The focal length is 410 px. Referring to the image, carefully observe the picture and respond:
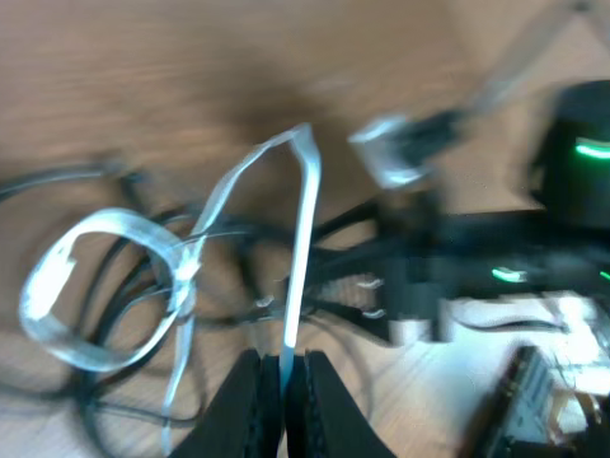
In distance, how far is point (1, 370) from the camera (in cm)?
20.5

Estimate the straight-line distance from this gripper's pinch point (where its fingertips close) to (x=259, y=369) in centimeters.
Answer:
1.5

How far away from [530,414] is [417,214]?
0.40 m

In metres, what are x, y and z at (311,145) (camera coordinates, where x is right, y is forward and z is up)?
(0.006, 0.416, 0.084)

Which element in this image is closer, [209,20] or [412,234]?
[412,234]

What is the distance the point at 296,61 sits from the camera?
43.7cm

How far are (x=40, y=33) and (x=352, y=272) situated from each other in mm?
258

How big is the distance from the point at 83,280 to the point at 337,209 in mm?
244

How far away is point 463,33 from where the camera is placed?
801mm

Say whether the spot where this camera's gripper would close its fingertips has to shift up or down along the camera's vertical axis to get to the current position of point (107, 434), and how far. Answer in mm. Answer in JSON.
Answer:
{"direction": "down", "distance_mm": 84}

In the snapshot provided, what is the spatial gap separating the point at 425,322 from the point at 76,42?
0.30 meters

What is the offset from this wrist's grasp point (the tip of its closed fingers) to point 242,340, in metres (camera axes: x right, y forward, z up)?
(-0.042, 0.209, -0.048)

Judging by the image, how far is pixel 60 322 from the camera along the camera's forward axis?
0.23m

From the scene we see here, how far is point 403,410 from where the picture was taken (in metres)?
0.40

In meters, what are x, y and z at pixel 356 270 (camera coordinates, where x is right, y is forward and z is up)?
(0.029, 0.238, -0.024)

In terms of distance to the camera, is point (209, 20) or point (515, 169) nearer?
point (209, 20)

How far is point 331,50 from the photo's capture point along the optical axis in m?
0.49

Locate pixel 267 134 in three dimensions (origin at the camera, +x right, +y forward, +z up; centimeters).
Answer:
(-3.5, 37.9, 8.7)

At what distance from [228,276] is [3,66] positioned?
0.20 m

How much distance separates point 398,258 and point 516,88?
29.18 inches

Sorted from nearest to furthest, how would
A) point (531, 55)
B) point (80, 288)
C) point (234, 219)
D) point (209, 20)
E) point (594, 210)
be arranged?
point (594, 210), point (80, 288), point (234, 219), point (209, 20), point (531, 55)

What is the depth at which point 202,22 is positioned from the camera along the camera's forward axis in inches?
14.35

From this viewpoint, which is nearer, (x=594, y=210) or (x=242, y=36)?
(x=594, y=210)

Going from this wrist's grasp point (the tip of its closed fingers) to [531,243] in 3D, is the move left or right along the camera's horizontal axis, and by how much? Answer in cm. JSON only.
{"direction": "right", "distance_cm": 13.2}

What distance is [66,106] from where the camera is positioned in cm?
26.5

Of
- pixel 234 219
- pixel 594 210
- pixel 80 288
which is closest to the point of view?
pixel 594 210

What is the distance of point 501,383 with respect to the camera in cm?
53.0
